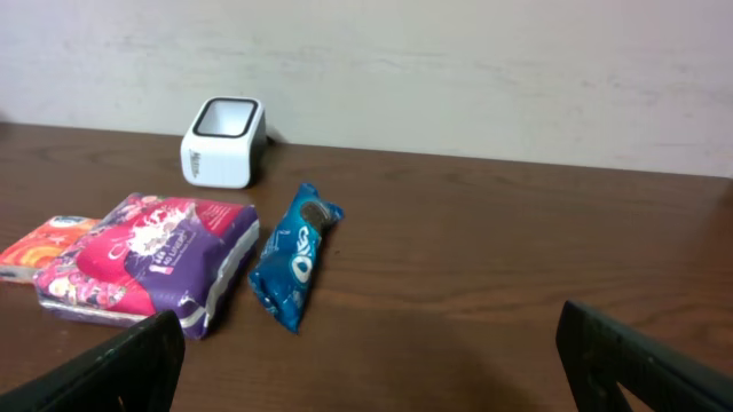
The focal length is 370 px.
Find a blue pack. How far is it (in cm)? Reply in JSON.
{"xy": [281, 274], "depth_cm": 30.2}
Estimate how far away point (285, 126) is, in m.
0.60
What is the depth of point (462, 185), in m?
0.51
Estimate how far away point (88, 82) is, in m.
0.59
